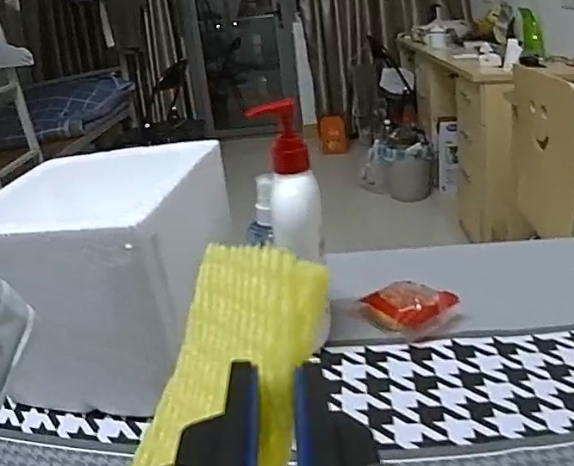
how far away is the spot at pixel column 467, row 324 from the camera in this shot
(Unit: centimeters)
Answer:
about 43.1 centimeters
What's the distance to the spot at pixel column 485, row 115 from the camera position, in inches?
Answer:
about 67.0 inches
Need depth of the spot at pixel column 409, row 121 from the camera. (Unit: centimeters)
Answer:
about 304.8 centimeters
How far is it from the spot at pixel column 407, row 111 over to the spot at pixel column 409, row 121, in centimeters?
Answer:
about 6.7 centimeters
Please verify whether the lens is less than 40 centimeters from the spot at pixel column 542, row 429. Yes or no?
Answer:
yes
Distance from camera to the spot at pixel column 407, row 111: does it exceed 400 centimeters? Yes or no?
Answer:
no
